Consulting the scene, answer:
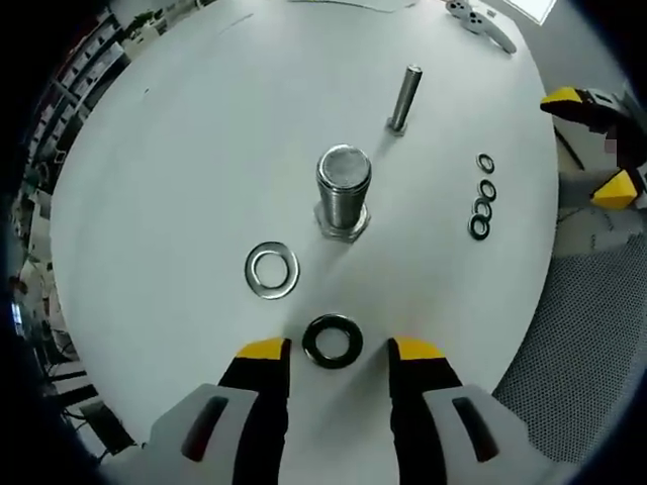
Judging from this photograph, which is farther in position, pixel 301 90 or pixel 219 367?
pixel 301 90

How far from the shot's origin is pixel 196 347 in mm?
125

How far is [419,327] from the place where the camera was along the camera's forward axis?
0.414 ft

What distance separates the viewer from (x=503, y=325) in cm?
12.3

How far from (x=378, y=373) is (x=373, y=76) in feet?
0.829

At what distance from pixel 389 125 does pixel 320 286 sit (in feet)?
0.429

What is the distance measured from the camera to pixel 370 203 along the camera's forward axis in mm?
139

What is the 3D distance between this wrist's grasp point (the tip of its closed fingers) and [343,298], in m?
0.020

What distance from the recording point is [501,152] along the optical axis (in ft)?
0.478

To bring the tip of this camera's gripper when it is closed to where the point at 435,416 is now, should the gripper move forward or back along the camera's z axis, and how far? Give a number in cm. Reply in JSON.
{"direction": "back", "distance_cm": 7.6}

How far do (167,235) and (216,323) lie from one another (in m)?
0.086

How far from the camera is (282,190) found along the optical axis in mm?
141

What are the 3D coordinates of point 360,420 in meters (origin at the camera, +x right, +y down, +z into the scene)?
(0.017, 0.127, 0.116)

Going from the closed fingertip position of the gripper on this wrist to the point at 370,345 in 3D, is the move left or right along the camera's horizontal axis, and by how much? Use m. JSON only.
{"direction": "right", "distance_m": 0.024}

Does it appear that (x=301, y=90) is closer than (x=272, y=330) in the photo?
No

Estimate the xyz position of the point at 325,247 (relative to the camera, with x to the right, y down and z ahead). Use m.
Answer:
(-0.007, 0.001, 0.135)

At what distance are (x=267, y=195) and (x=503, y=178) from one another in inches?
7.87

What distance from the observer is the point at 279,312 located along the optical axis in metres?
0.129

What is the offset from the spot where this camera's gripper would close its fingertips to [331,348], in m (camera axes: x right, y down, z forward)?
(-0.001, 0.015, 0.001)

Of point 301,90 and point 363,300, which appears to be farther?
point 301,90

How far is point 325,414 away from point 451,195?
0.185 m

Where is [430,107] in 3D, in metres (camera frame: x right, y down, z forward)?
(0.085, -0.126, 0.152)

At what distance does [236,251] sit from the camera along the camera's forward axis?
135 millimetres

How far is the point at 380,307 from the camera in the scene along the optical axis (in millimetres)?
129

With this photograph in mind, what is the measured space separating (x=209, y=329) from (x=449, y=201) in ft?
0.651
